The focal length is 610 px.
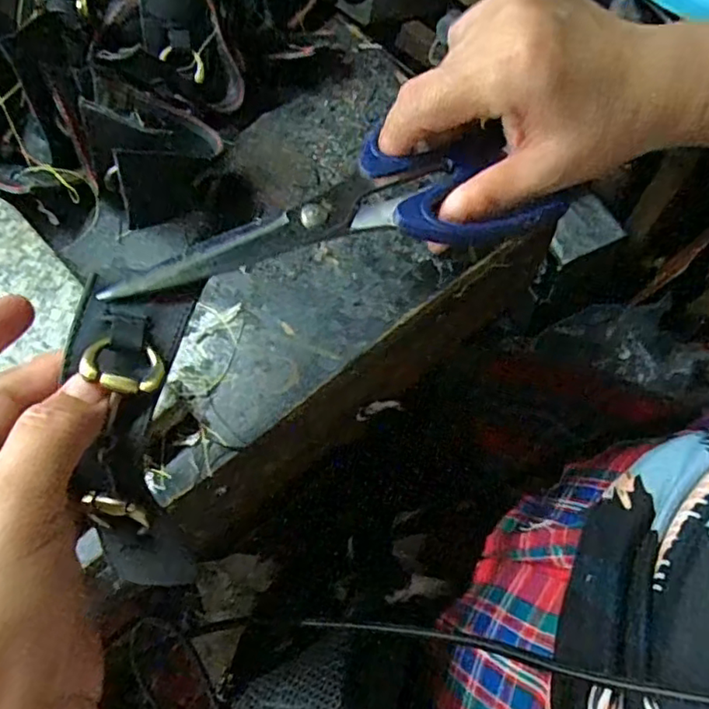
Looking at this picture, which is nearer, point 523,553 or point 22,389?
point 22,389

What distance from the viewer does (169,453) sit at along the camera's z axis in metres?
0.269

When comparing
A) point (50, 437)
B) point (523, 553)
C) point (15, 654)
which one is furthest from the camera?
point (523, 553)

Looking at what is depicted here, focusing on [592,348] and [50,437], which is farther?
[592,348]

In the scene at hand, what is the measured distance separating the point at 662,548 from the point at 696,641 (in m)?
0.050

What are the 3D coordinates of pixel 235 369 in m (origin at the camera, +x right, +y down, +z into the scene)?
(-0.057, 0.007, 0.288)

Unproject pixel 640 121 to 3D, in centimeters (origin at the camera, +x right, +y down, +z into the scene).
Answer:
(11.3, -9.2, 23.8)

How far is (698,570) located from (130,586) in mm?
363

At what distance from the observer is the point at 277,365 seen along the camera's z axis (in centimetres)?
28.6

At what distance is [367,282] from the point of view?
30.2 centimetres

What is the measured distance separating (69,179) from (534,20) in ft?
0.798

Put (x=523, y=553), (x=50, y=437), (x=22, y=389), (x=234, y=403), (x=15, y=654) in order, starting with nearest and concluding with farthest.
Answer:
(x=15, y=654) → (x=50, y=437) → (x=22, y=389) → (x=234, y=403) → (x=523, y=553)

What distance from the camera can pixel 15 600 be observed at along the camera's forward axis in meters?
0.147

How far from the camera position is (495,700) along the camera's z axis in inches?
11.89

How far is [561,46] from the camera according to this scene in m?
0.221

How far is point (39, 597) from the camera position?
152 millimetres

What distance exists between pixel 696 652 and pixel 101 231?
0.333 m

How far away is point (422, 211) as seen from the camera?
0.794ft

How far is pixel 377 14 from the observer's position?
1.145 m

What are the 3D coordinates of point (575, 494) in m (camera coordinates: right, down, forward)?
(0.126, 0.080, 0.346)

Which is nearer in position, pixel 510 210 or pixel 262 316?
pixel 510 210

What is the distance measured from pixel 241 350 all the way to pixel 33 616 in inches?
6.25

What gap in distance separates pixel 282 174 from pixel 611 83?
0.567ft
